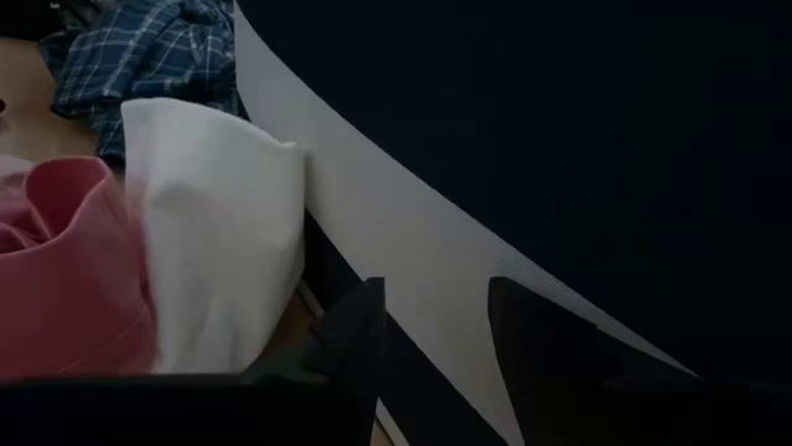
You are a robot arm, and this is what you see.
Work out how far left or right the cloth located at (215, 179) is from the claw.
(A) 0.086m left (B) 0.086m right
(A)
tcp to the cloth located at (215, 179) along the approach axis, how far
(A) 0.128m (B) 0.066m
(B)
